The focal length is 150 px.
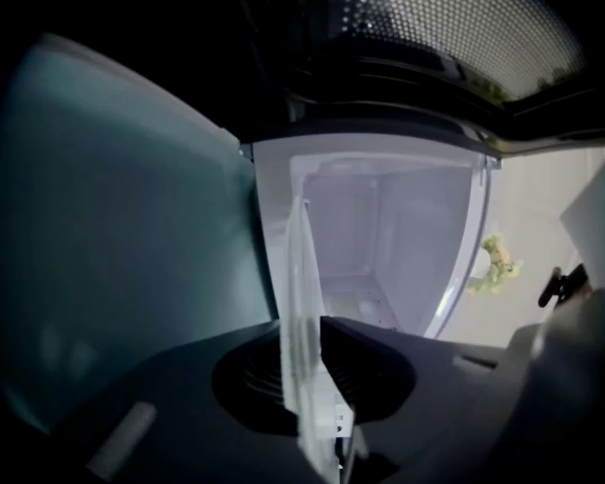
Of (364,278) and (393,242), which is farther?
(364,278)

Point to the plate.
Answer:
(300, 271)

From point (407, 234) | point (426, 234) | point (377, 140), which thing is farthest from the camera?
point (407, 234)

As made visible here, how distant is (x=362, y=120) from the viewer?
69mm

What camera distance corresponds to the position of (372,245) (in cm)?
39.3

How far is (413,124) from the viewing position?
0.067 m

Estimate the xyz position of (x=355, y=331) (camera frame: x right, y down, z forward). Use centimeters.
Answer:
(2.8, 4.8, 7.2)

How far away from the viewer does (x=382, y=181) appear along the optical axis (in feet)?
1.078

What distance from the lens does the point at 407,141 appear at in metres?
0.087

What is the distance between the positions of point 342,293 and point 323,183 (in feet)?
0.909

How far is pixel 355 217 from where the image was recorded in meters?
0.376

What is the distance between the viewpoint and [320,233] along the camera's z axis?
0.396m

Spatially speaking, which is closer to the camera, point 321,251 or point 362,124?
point 362,124

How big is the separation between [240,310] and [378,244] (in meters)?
0.368

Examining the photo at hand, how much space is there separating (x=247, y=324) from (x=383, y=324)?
267 millimetres

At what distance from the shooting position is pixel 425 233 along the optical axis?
0.628ft

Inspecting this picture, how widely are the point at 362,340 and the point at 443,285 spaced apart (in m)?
0.170

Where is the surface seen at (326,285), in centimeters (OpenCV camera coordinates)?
(6.3, 11.7, 39.5)
